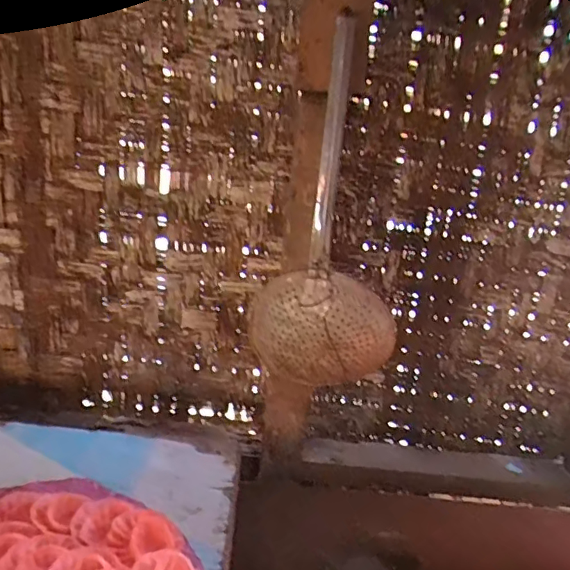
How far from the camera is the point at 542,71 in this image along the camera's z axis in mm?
713

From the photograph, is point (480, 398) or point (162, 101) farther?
point (480, 398)

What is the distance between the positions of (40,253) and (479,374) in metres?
0.743

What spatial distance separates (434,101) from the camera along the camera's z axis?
0.727 m

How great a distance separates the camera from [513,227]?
778 mm

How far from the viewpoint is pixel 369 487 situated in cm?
82.4

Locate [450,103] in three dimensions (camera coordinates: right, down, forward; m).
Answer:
(0.239, -0.263, 0.730)

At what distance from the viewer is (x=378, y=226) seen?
790 millimetres

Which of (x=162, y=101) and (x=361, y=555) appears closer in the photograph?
(x=162, y=101)

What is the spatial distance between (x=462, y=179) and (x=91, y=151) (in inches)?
21.51

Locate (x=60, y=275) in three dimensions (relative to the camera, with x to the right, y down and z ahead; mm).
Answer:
(-352, -15, 795)

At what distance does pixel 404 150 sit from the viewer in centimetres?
74.3

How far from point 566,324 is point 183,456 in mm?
624

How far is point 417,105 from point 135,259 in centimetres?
47.9

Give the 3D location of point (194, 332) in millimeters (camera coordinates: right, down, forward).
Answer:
(-149, 79, 837)

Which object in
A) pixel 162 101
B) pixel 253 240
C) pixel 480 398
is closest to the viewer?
pixel 162 101

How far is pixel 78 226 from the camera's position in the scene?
76.6cm

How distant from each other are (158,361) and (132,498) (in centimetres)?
31.8

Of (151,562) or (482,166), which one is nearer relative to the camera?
(151,562)

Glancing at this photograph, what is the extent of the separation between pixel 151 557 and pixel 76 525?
85mm

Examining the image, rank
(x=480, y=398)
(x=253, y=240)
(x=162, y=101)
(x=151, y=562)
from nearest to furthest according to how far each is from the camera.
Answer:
(x=151, y=562), (x=162, y=101), (x=253, y=240), (x=480, y=398)

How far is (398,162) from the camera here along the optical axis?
751mm

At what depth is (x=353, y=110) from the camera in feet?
2.405
